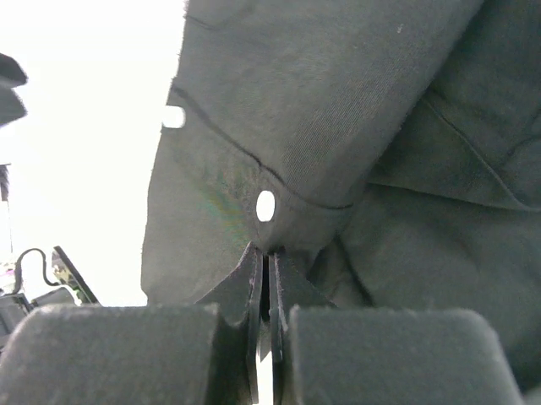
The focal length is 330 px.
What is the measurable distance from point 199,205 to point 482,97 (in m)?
0.145

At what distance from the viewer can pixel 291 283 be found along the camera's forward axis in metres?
0.096

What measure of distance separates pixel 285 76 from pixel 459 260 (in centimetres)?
12.3

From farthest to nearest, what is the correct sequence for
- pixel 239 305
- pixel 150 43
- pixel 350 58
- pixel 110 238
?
pixel 110 238 > pixel 150 43 > pixel 350 58 > pixel 239 305

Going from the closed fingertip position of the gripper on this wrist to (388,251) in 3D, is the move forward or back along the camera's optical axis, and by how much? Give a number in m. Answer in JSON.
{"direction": "forward", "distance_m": 0.031}

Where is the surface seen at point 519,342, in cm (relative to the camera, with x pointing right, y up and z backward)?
(11.4, -6.3, -15.1)

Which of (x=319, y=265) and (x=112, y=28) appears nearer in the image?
(x=319, y=265)

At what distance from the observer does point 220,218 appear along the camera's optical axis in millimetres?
172

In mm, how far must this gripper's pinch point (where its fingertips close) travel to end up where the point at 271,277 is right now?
48

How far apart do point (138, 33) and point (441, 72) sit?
0.249 metres

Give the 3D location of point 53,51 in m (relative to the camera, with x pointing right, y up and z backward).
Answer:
(-0.254, 0.182, -0.384)

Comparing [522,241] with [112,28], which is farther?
[112,28]

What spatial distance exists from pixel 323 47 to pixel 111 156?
1.008ft

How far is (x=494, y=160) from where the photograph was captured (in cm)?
14.6

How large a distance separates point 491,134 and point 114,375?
168mm

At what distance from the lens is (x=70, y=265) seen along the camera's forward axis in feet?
1.742

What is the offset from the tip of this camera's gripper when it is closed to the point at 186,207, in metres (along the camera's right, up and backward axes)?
(-0.047, 0.018, -0.041)

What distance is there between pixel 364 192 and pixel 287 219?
0.070 m

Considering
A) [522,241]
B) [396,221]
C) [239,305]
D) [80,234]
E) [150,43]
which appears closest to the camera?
[239,305]

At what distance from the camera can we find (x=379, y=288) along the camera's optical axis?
0.184m

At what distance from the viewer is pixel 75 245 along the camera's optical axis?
0.500 metres

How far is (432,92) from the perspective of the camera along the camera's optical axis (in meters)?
0.154

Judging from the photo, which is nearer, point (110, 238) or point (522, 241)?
point (522, 241)

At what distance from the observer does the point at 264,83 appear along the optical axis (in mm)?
148

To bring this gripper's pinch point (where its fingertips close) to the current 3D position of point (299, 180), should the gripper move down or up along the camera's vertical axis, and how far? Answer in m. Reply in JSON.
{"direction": "up", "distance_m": 0.029}

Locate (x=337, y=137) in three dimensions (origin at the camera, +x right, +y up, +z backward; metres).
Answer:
(0.024, 0.025, -0.121)

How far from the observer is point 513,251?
0.150 m
